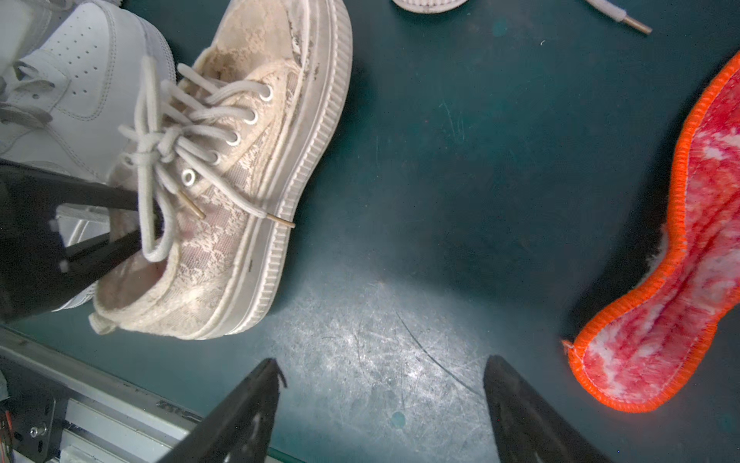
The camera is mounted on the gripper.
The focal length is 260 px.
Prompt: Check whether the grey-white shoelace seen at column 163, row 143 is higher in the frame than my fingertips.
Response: yes

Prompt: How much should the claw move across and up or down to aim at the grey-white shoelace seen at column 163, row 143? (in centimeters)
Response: left: 12.2, then up: 6.2

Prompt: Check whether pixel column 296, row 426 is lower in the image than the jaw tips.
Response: yes

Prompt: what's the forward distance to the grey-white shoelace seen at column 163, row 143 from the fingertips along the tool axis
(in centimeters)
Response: 9.1

